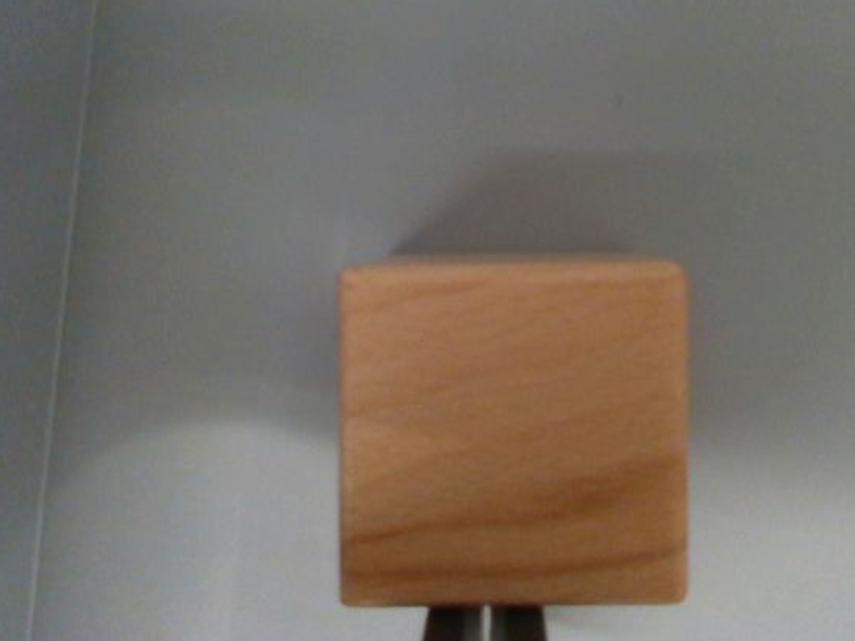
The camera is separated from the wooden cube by 5 inches.
